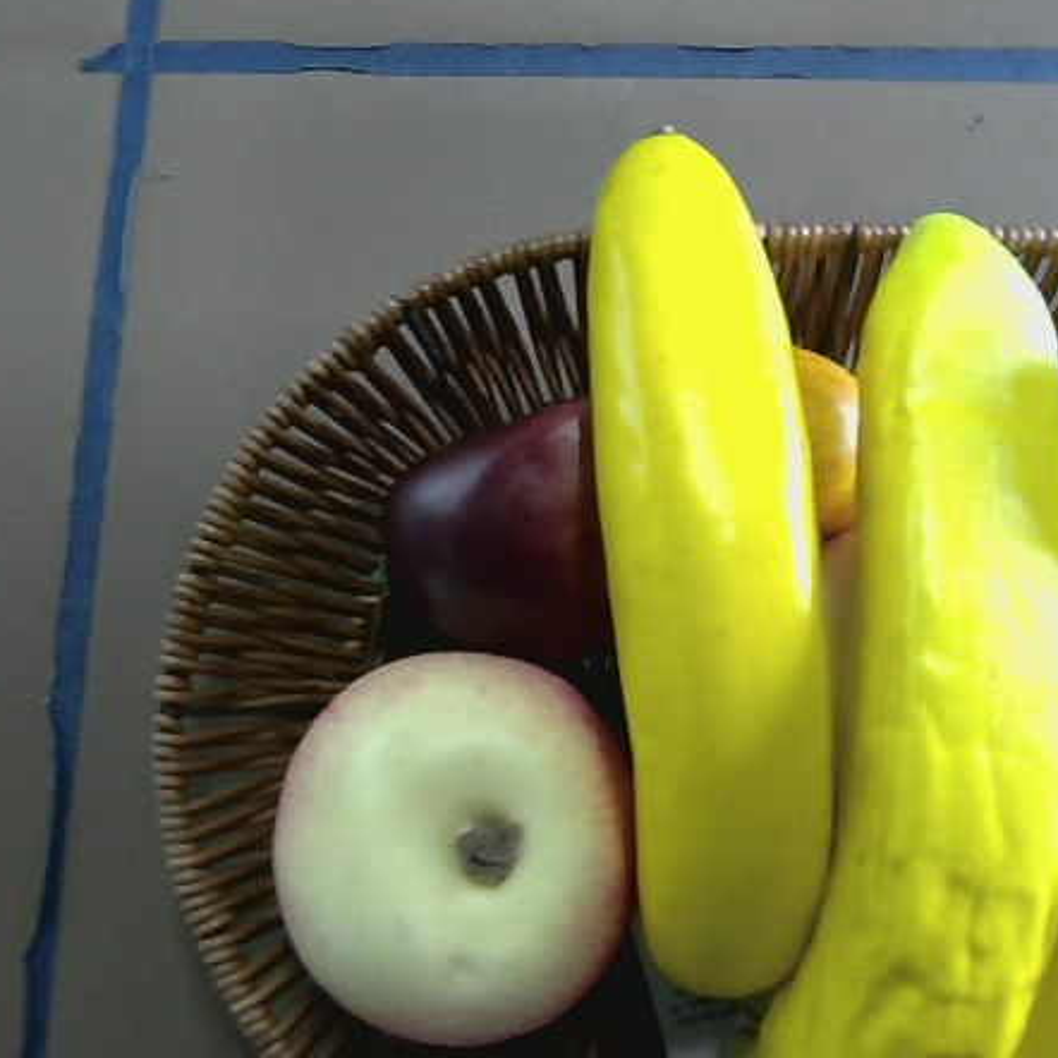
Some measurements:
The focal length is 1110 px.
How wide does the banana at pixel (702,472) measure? 37mm
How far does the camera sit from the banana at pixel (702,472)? 196mm
